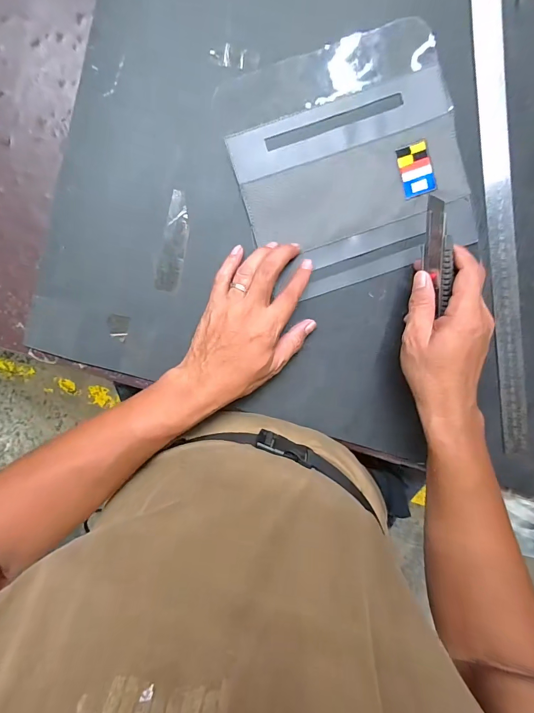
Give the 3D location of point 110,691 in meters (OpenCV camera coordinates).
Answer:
(-0.068, 0.147, 0.154)

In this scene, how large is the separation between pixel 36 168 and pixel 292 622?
0.45m

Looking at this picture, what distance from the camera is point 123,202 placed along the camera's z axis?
1.156 ft

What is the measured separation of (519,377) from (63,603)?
1.500 feet

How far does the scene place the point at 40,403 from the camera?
3.909 feet

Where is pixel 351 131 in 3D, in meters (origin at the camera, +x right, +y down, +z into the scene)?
(0.085, -0.225, 0.351)

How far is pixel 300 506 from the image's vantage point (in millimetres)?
275

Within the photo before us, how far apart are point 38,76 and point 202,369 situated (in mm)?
322

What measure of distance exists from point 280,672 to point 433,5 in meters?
0.53

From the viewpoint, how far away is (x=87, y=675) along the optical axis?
159 millimetres

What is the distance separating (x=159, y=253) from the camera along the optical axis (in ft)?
1.19

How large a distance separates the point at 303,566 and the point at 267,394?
18.6 cm

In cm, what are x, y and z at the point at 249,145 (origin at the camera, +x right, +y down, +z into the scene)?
(-1.8, -21.0, 34.9)

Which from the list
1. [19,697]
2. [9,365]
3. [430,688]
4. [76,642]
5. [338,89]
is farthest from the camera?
[9,365]

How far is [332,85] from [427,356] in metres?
0.28

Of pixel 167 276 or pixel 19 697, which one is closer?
pixel 19 697

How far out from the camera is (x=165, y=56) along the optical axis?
335 millimetres

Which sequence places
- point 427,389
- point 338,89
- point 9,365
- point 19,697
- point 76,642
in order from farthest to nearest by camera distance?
point 9,365 > point 338,89 > point 427,389 > point 76,642 > point 19,697

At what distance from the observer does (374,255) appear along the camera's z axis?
1.204 ft

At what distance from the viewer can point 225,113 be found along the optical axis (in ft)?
1.13

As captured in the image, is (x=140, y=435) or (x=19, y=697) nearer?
(x=19, y=697)

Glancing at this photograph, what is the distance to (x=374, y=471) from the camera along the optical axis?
1.652 ft

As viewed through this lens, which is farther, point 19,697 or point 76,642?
point 76,642
